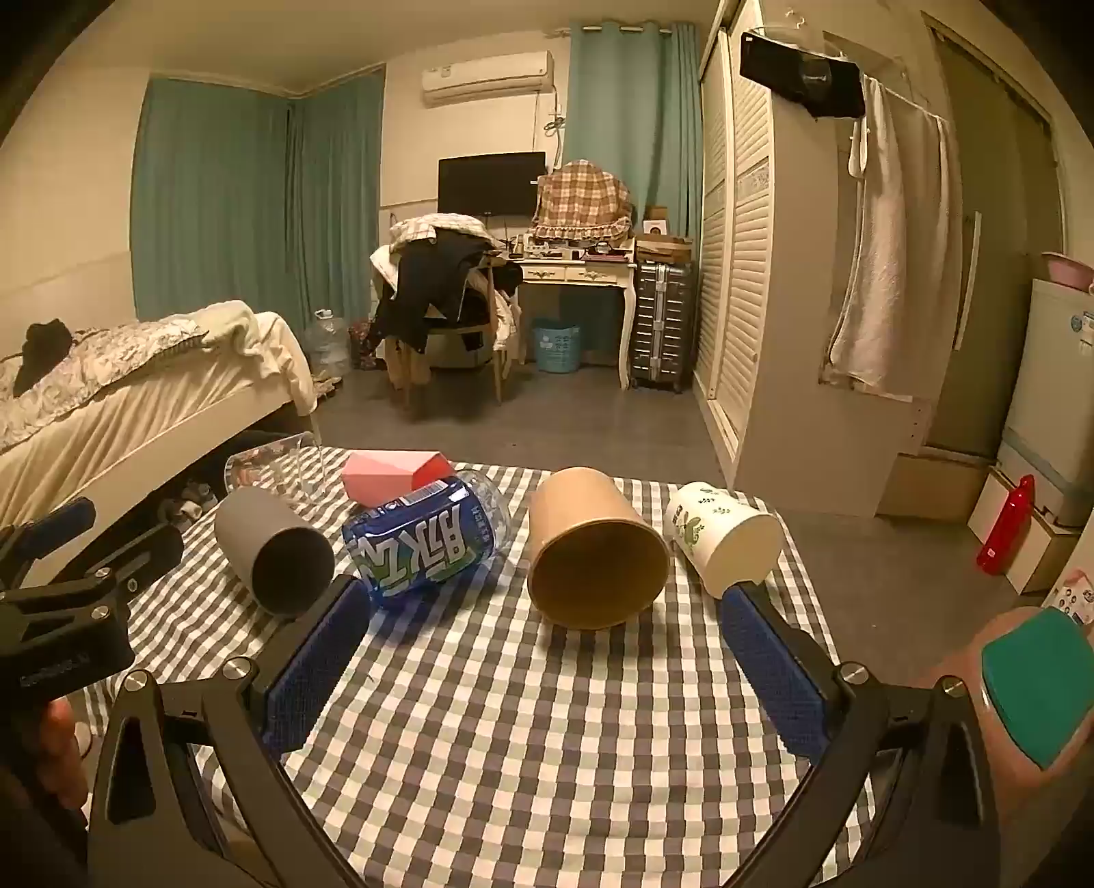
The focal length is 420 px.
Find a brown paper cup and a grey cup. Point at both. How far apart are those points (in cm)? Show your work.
Brown paper cup: at (598, 568), depth: about 30.9 cm
Grey cup: at (282, 559), depth: about 28.5 cm
Difference across the image: about 25.1 cm
Depth difference = 30.9 - 28.5 = 2.4 cm
Total distance = sqrt(difference across the image^2 + depth difference^2) = sqrt(25.1^2 + 2.4^2) = 25.2 cm
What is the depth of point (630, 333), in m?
2.268
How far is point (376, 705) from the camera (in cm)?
20.2
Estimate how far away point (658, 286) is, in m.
2.096
